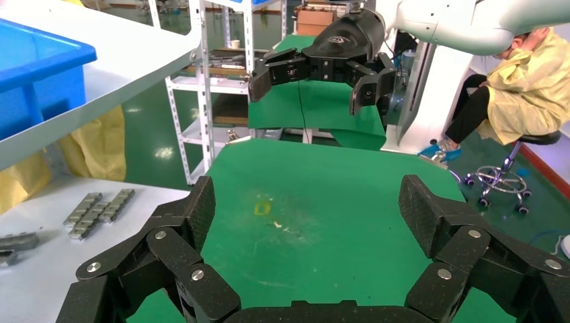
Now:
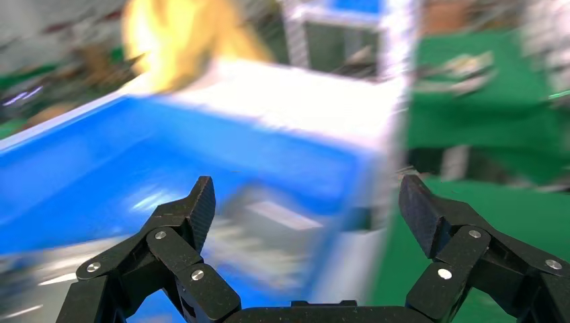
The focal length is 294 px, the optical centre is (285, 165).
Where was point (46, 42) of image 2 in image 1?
out of view
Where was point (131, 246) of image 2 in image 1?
on the gripper
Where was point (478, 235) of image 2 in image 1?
on the gripper
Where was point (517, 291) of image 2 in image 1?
on the gripper
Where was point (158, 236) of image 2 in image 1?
on the gripper
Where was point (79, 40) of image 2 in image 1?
out of view
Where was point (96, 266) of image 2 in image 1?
on the gripper
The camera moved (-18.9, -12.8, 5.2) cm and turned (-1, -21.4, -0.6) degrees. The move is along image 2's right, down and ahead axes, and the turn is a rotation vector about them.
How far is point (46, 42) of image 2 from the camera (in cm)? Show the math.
Match in image 1: out of view, so can't triangulate
Depth by eye ≈ 295.4 cm
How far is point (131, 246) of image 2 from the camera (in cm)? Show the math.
Match in image 1: it moves with the camera, so can't triangulate
Depth by eye ≈ 10.2 cm
